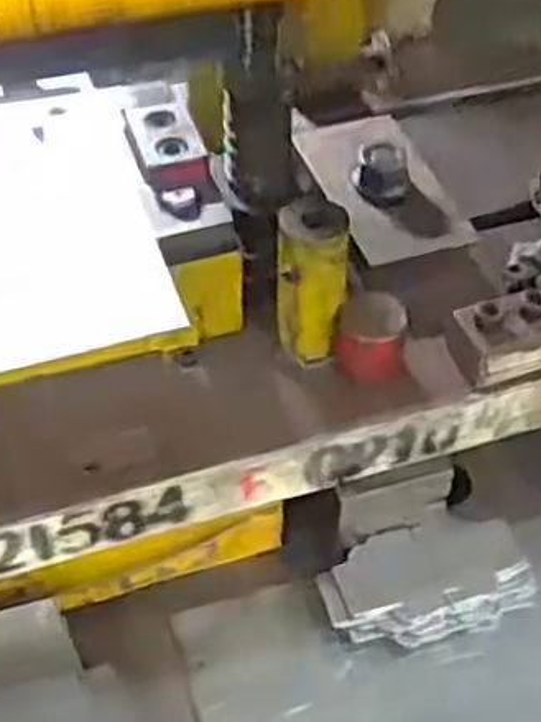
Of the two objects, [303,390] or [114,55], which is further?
[114,55]

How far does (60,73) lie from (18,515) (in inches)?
11.64

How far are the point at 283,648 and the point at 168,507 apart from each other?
129mm

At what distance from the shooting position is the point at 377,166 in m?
0.71

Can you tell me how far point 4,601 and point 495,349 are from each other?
1.094 feet

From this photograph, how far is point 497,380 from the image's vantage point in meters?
0.61

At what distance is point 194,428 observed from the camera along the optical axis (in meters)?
0.61

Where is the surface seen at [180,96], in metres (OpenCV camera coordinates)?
(-0.059, -0.174, 0.684)

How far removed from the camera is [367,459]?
0.63 meters

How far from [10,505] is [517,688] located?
0.33 m

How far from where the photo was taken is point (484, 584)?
0.66 meters

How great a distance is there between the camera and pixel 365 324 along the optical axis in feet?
2.01

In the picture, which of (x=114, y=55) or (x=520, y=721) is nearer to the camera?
(x=520, y=721)

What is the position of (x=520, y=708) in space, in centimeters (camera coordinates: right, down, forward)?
(15.2, 21.1, 63.5)

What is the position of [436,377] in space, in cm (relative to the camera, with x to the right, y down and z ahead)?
(10.1, 1.0, 63.4)

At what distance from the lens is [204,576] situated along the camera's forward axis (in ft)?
2.27

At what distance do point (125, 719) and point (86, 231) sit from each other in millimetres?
286

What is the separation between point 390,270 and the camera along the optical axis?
0.70 m

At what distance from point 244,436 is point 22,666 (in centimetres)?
17.6

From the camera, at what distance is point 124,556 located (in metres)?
0.64
